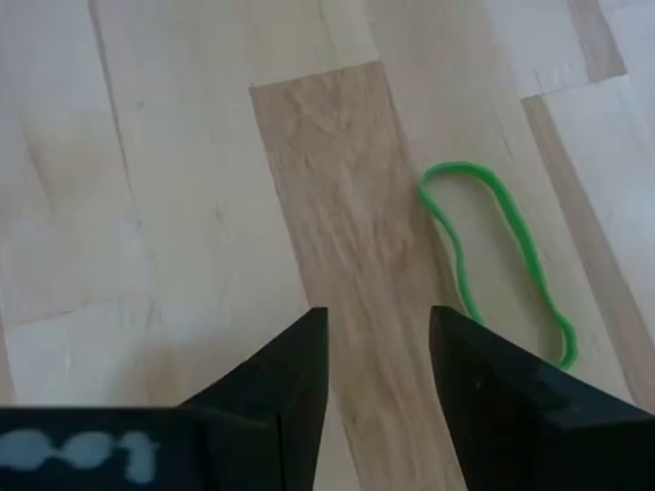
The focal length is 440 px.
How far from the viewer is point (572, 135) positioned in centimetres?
15.2

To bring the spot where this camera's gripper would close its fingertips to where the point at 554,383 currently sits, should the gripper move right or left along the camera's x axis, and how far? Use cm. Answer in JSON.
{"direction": "right", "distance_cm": 2.0}

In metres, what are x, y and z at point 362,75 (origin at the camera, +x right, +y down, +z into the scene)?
(0.012, -0.058, 0.151)

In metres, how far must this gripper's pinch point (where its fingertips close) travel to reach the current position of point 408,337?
0.031

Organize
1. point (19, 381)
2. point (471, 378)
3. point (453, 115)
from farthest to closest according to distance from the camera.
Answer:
point (453, 115), point (19, 381), point (471, 378)

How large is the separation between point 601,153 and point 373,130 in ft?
0.266

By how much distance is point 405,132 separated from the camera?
148 millimetres

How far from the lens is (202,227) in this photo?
0.139 metres

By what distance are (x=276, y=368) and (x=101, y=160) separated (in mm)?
104

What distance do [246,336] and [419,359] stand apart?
53 mm

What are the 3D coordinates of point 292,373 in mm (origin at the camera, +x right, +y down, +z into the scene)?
(-5, 20, 70)

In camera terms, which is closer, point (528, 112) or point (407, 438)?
point (407, 438)

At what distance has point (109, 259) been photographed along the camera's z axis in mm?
136

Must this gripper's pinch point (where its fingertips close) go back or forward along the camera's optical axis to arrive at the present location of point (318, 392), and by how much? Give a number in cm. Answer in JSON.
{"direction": "back", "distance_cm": 2.4}

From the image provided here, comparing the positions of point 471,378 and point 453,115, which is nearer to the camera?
point 471,378

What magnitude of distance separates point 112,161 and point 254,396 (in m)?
0.108

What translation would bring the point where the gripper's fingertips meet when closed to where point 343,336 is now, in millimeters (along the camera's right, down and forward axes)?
(-9, 7, 26)

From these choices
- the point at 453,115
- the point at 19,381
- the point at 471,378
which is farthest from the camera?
the point at 453,115

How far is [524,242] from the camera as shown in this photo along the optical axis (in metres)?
0.141

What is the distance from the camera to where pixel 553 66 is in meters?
0.156

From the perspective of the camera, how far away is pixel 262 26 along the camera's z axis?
0.501 feet

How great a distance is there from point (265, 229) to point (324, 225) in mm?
18

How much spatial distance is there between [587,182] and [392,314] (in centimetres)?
8.3

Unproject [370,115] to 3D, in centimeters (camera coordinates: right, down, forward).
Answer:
(1.5, -4.4, 14.9)

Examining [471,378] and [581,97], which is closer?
[471,378]

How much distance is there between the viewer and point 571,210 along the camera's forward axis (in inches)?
5.77

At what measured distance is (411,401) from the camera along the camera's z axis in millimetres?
133
